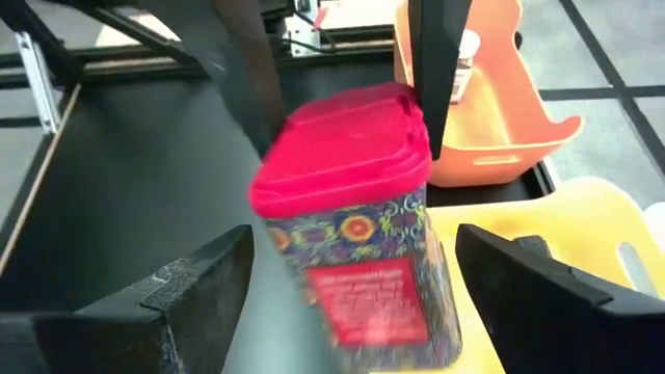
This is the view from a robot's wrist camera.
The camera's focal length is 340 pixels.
Estimate how far from the lens the spot at (61, 123) is.
(A) 561 millimeters
(B) 983 millimeters
A
Tell which is farther away: the spot at (312, 328) or the spot at (588, 112).
(A) the spot at (312, 328)
(B) the spot at (588, 112)
B
In terms of distance to the camera, which is greater: the spot at (532, 214) or the spot at (37, 189)?
(A) the spot at (532, 214)
(B) the spot at (37, 189)
B
Does the spot at (102, 58) appear closer to the camera than the spot at (496, 133) in this picture?
(A) Yes
(B) No
B
Roughly how far is the spot at (102, 58) from the spot at (496, 133) in the actual scene?
(A) 697 millimeters
(B) 1171 millimeters
A
